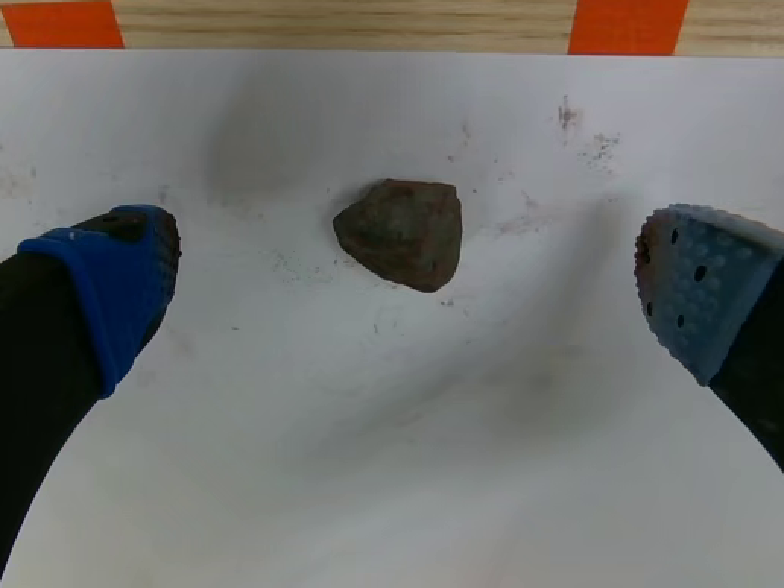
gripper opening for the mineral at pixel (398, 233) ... 2.6 cm.
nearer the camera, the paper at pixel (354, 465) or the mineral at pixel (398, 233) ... The mineral.
